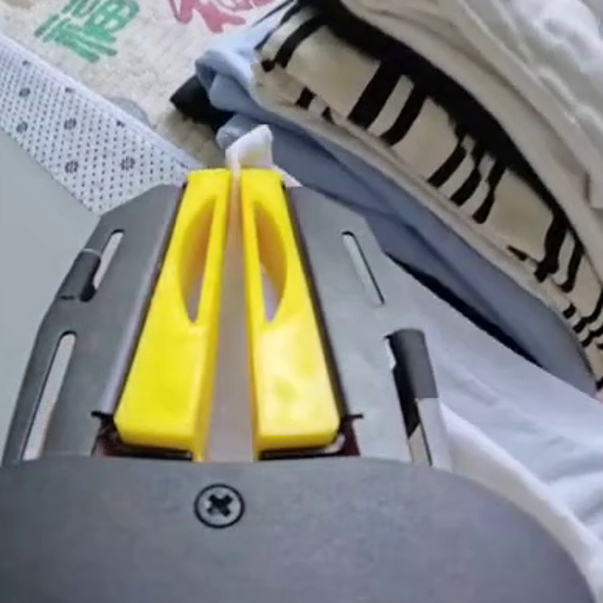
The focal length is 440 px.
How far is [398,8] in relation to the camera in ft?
0.798

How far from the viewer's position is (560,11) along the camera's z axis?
244 mm

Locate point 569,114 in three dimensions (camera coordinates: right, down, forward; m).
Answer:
(0.194, -0.115, 0.261)

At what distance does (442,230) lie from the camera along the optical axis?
0.335 metres

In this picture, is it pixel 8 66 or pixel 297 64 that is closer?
pixel 297 64

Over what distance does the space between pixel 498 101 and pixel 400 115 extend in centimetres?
7.2

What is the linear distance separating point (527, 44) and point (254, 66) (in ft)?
0.679

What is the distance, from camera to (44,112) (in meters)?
0.347

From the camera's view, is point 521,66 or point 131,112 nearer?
point 521,66

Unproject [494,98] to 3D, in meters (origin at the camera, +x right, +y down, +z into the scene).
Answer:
(0.141, -0.131, 0.270)

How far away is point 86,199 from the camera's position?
0.329m

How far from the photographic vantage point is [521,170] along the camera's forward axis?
0.310 m

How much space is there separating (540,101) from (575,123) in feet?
0.107

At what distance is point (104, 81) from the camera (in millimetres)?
374

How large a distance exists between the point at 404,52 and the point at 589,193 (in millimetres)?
181

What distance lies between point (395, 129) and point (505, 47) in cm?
9.7

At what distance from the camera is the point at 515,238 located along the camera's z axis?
1.038 ft

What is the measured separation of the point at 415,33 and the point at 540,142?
0.398ft

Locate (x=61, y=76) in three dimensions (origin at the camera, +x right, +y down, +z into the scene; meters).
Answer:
(-0.250, -0.223, 0.364)

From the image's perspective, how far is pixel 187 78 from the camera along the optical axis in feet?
1.284

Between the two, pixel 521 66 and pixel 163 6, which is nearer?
pixel 521 66
